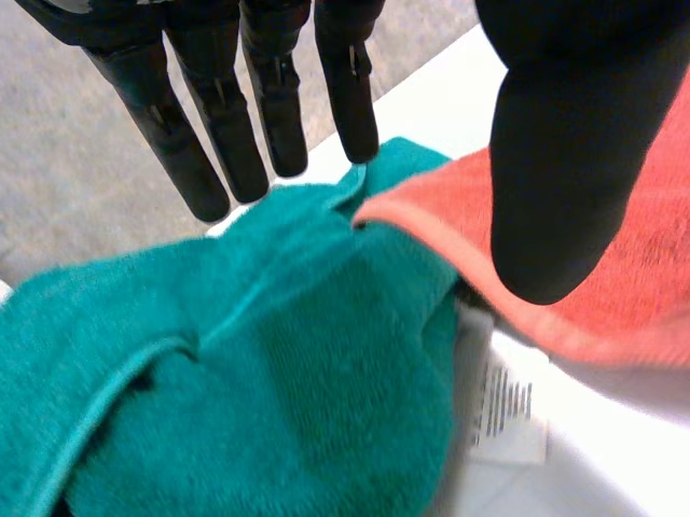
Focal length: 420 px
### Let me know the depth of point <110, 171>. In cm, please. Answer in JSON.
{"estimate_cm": 53.7}

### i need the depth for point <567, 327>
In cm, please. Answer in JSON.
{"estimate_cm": 16.1}

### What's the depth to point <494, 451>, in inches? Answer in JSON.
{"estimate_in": 5.8}

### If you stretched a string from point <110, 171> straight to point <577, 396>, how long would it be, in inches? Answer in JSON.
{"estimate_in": 22.4}

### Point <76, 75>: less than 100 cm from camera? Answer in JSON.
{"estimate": true}

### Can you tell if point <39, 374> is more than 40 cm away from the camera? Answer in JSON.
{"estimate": false}

